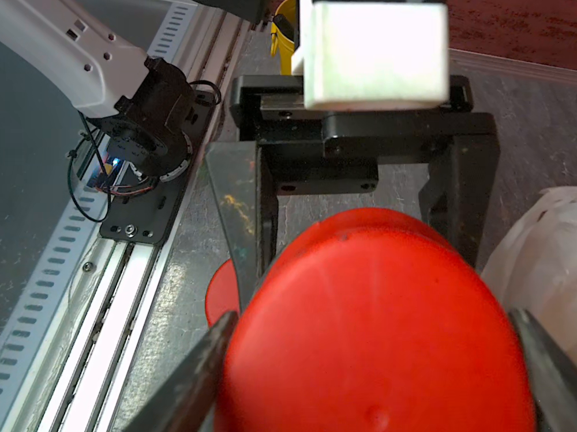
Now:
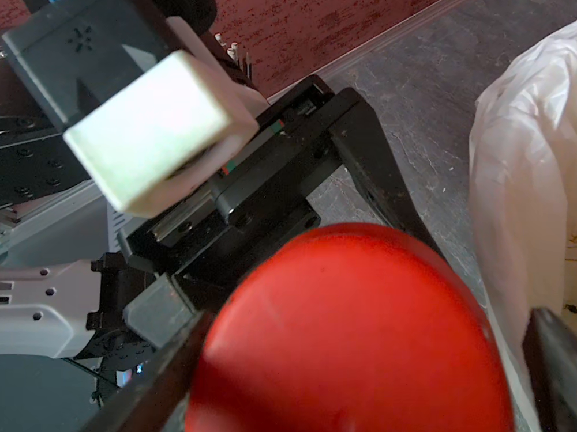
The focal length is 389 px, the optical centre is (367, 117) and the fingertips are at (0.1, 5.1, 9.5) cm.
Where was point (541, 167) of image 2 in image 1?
out of view
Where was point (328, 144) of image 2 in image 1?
[440, 146]
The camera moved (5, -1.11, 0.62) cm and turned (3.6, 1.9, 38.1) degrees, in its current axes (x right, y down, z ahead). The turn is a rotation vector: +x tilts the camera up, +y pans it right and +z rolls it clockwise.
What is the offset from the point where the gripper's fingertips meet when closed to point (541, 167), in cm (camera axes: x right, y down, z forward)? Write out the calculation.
Match in image 1: out of view, so can't triangulate
Estimated depth ≈ 17.8 cm
Right of the camera = (x - centre x) × depth / focal length = (541 - 367) × 17.8 / 389 = 8.0 cm
Down from the camera = (y - centre y) × depth / focal length = (167 - 117) × 17.8 / 389 = 2.3 cm
Offset = (right, down, depth) - fingertips = (8.0, 2.3, 17.8) - (0.1, 5.1, 9.5) = (7.9, -2.8, 8.3) cm
Would closing now pinch that exact spot? no
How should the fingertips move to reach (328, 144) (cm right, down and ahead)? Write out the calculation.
Match in image 1: (440, 146)
Lens distortion: small
Corrected for the turn = (440, 146) rotated by (-3.6, -1.9, -38.1) degrees = (438, 122)
Shift in x = 438 - 328 = 110 px
Pixels from centre = 438 - 367 = 71 px
Depth = (focal length × move right - pixels from centre × move ahead) / shift = (389 × 5 - 71 × 0.62) / 110 = (1945 - 44.02) / 110 = 1900.98 / 110 = 17.3 cm
Right of the camera = (x - centre x) × depth / focal length = (328 - 367) × 17.3 / 389 = -1.7 cm
Down from the camera = (y - centre y) × depth / focal length = (144 - 117) × 17.3 / 389 = 1.2 cm
Offset = (right, down, depth) - fingertips = (-1.7, 1.2, 17.3) - (0.1, 5.1, 9.5) = (-1.8, -3.9, 7.8) cm
Would closing now pinch that exact spot? no
